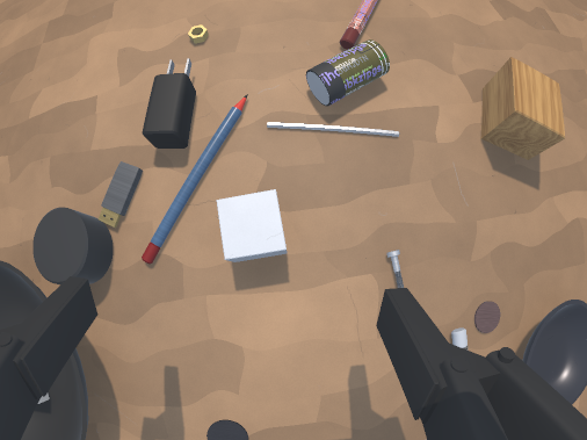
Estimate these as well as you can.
How far must you still advance to be level with the cylinder (millimetres)? Digits only.
63
How far must you still advance to be level with the driver bit (millimetres)? Digits only.
117
How far must you still advance to be level with pixel (316, 343) (millimetres)? Digits only.
55
How far must you still advance to be level with the charger seen at (171, 109) (millimetres)? Digits only.
106
How far must you still advance to be level with the plug seen at (120, 193) (millimetres)? Digits only.
101
How far must you still advance to be level with the block seen at (251, 226) (millimetres)? Digits only.
64
